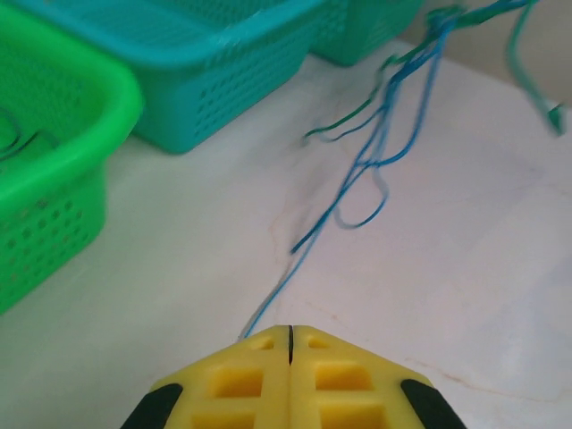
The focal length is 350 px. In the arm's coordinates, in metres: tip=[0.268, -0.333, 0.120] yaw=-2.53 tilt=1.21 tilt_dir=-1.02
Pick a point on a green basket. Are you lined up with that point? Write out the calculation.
Green basket: at (54, 106)
Spot straight below the gripper: below the image
Offset right in the image ~ -0.140 m
Offset up in the image ~ 0.156 m
Image right, in the arm's axes = (cos(yaw), sin(yaw)) = (cos(-2.53), sin(-2.53)) = (-0.819, -0.574)
Image up, in the arm's axes = (-sin(yaw), cos(yaw)) = (0.574, -0.819)
Move = offset right * image right + offset up * image up = -0.140 * (-0.819, -0.574) + 0.156 * (0.574, -0.819) = (0.204, -0.047) m
Goal = tip + move = (0.268, -0.333) + (0.204, -0.047) = (0.472, -0.380) m
Distance to move = sqrt(0.204**2 + (-0.047)**2) = 0.209 m
Lined up (within 0.02 m)? 0.209 >= 0.02, so no
